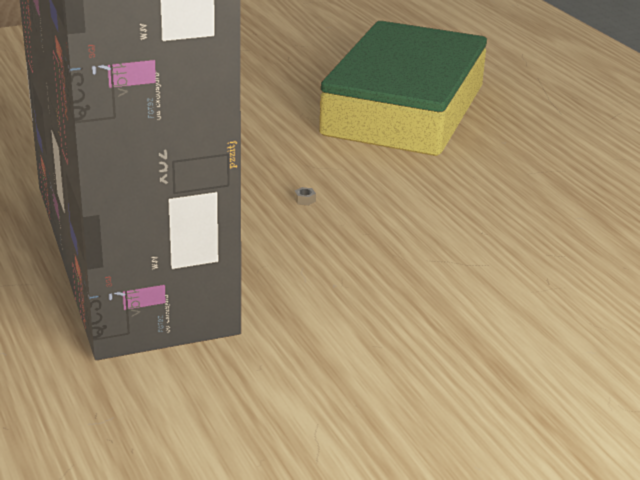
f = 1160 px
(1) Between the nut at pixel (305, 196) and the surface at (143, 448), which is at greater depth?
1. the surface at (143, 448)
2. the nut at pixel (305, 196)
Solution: 2. the nut at pixel (305, 196)
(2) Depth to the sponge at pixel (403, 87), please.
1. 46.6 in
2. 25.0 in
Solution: 2. 25.0 in
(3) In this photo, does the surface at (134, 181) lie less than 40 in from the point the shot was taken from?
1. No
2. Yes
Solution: 2. Yes
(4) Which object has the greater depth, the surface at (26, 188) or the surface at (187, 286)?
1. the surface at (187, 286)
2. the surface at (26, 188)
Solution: 2. the surface at (26, 188)
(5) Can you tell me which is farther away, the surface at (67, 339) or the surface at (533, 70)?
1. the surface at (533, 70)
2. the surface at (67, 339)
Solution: 1. the surface at (533, 70)
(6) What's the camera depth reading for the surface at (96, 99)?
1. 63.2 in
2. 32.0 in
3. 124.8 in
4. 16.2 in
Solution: 4. 16.2 in
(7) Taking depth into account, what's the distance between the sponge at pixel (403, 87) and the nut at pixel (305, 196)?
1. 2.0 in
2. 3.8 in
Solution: 2. 3.8 in
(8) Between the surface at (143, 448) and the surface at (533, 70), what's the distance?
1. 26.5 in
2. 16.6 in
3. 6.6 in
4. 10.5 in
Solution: 2. 16.6 in
